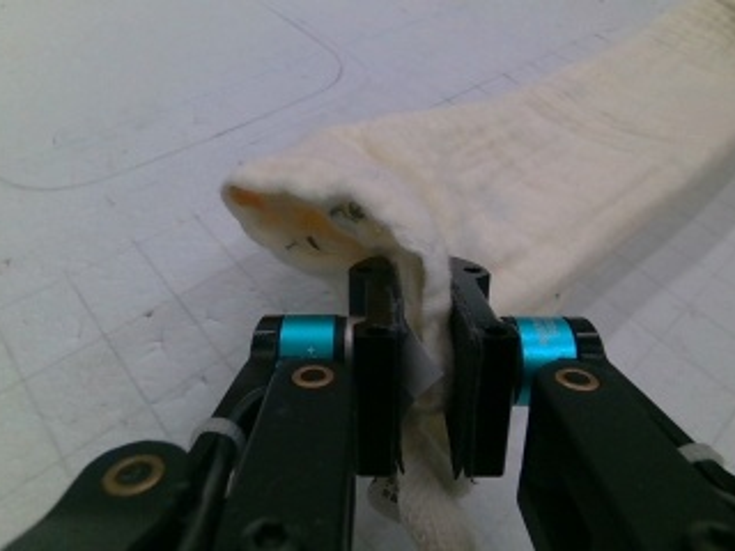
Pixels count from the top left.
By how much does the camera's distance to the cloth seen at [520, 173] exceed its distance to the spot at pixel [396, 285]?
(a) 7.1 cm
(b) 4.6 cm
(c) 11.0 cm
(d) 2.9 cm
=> a
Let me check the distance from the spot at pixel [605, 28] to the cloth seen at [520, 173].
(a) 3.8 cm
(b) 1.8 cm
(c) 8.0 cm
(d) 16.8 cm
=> d
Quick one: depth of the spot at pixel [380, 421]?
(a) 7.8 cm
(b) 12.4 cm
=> a
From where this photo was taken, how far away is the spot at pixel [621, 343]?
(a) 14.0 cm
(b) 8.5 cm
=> a
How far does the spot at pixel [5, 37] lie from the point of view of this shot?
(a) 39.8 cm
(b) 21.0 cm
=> b
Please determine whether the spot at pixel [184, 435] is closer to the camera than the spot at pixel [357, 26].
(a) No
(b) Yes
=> b
